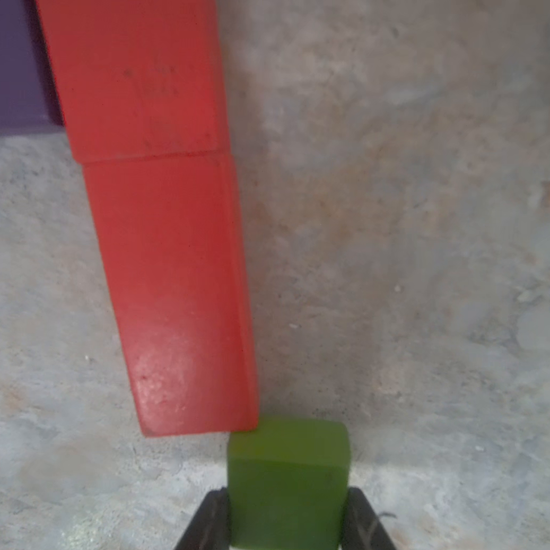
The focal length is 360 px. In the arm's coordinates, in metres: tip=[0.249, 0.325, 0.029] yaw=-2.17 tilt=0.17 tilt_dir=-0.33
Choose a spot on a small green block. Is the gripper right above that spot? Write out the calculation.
Small green block: pixel (287, 476)
Spot straight below the gripper: (286, 500)
Gap right in the image: about 0.000 m
Gap up in the image: about 0.014 m
Image right, in the arm's axes = (cos(yaw), sin(yaw)) = (cos(-2.17), sin(-2.17)) = (-0.564, -0.826)
Image up, in the arm's axes = (-sin(yaw), cos(yaw)) = (0.826, -0.564)
Move = gap right * image right + gap up * image up = 0.000 * (-0.564, -0.826) + 0.014 * (0.826, -0.564) = (0.012, -0.008) m
Goal = tip + move = (0.249, 0.325) + (0.012, -0.008) = (0.261, 0.317) m
Length of the move = sqrt(0.012^2 + (-0.008)^2) = 0.014 m
Lined up (within 0.02 m)? 0.014 < 0.02, so yes
